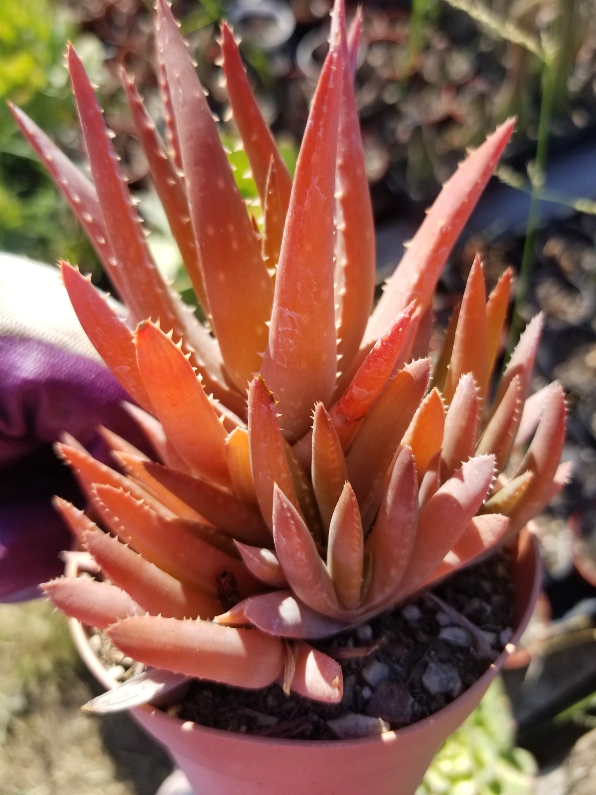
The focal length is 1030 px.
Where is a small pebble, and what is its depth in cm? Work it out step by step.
Pixel: (357, 726)
Edges: (326, 724), (390, 727)
Size in the image = √((390 - 326)² + (727 - 724)²) = 64 px
True size ≈ 1.5 cm
Distance = focal length × true size / size in the image = 1030 × 1.5 / 64 = 24.1 cm
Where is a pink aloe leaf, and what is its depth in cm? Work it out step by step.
Pixel: (309, 270)
Edges: (293, 438), (335, 47)
Size in the image = √((335 - 293)² + (438 - 47)²) = 393 px
True size ≈ 8.0 cm
Distance = focal length × true size / size in the image = 1030 × 8.0 / 393 = 21.0 cm
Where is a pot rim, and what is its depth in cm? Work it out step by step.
Pixel: (351, 742)
Edges: (101, 683), (514, 647)
Size in the image = √((514 - 101)² + (683 - 647)²) = 415 px
True size ≈ 10.0 cm
Distance = focal length × true size / size in the image = 1030 × 10.0 / 415 = 24.8 cm
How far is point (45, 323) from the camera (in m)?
0.281
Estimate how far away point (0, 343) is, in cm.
27.3
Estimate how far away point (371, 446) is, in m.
0.235
